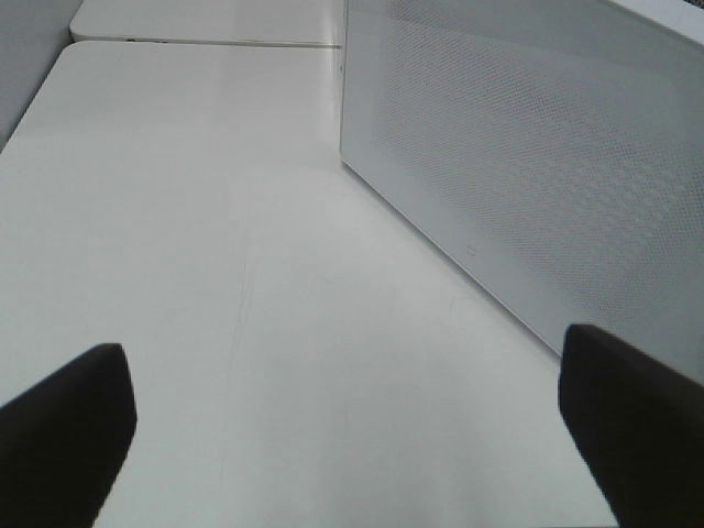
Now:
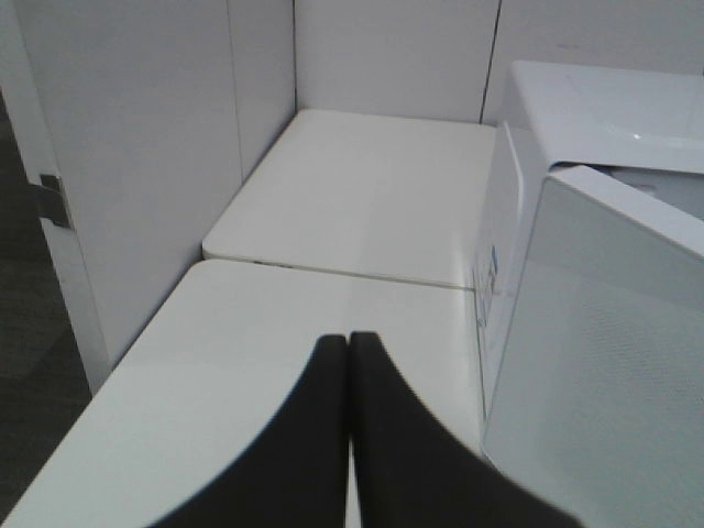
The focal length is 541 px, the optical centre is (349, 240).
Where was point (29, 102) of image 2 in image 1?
out of view
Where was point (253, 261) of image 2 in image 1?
[126, 39]
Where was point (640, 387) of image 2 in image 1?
[430, 63]
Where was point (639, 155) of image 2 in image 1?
out of view
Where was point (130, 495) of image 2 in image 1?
[52, 226]
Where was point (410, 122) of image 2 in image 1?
out of view
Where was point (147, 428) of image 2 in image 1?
[54, 181]
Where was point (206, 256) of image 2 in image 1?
[76, 39]
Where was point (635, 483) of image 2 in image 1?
[433, 141]
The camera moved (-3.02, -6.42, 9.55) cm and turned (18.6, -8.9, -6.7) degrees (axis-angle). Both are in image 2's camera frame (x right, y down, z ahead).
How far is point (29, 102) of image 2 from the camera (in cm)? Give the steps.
Match in image 1: out of view, so can't triangulate
Depth ≈ 38.6 cm
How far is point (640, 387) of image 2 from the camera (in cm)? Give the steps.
Match in image 1: (430, 63)
Lens distortion: small
Corrected for the turn = (430, 63) rotated by (-18.6, 8.9, 6.7) degrees = (523, 257)
Shift in y = 257 - 387 = -130 px
Pixels from centre = 257 - 240 = 17 px
Depth = (focal length * move down - pixels from centre * move ahead) / shift = (541 * (-6.42) - 17 * 9.55) / (-130) = (-3473.22 - 162.35) / (-130) = -3635.57 / (-130) = 28.0 cm
